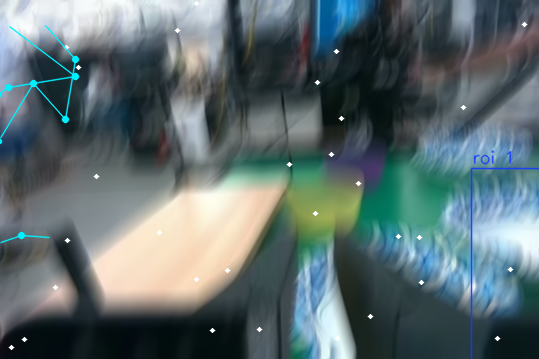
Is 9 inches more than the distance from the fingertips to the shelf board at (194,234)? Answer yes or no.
no
